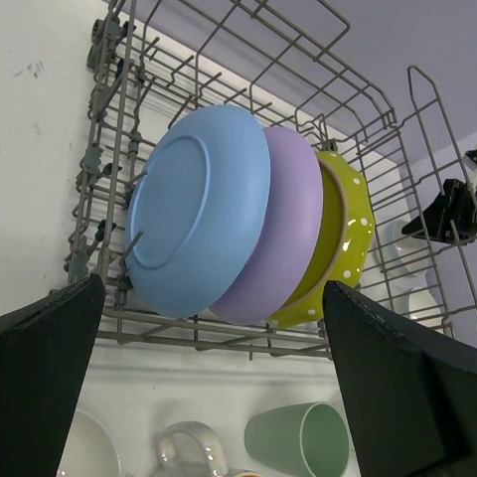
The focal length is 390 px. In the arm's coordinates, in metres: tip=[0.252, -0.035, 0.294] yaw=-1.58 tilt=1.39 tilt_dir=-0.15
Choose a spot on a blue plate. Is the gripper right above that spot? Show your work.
Blue plate: at (201, 198)
Going straight down, the gripper lands at: (34, 370)
Gap right in the picture ≈ 0.053 m
Gap up in the picture ≈ 0.111 m
Picture right, in the arm's axes = (cos(yaw), sin(yaw)) = (cos(-1.58), sin(-1.58)) = (-0.009, -1.000)
Picture up, in the arm's axes = (-sin(yaw), cos(yaw)) = (1.000, -0.009)
Move = gap right · picture right + gap up · picture up = 0.053 · (-0.009, -1.000) + 0.111 · (1.000, -0.009) = (0.111, -0.054) m
New position = tip + move = (0.252, -0.035) + (0.111, -0.054) = (0.363, -0.089) m
Length of the move = √(0.111² + (-0.054)²) = 0.123 m
Lined up (within 0.02 m)? 0.123 ≥ 0.02, so no
